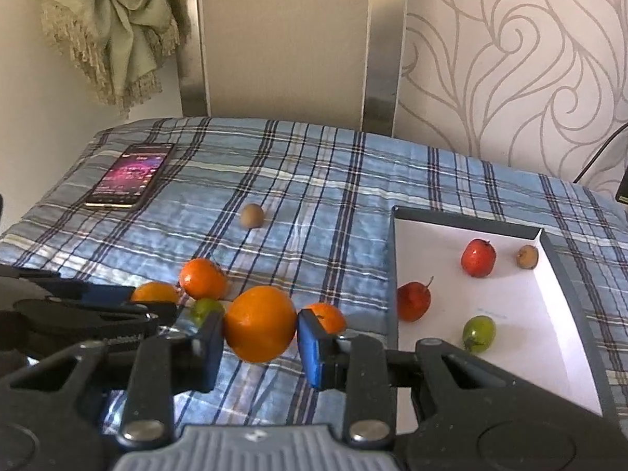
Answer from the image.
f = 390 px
Q1. In a swap of the brown fruit seen at (526,256) and the orange seen at (200,277), is the brown fruit seen at (526,256)'s trip across the image toward the right or left?
A1. left

Q2. Which side of the brown fruit seen at (526,256) do I nudge, left or right, so it ends up farther from the middle of the image?
A2. left

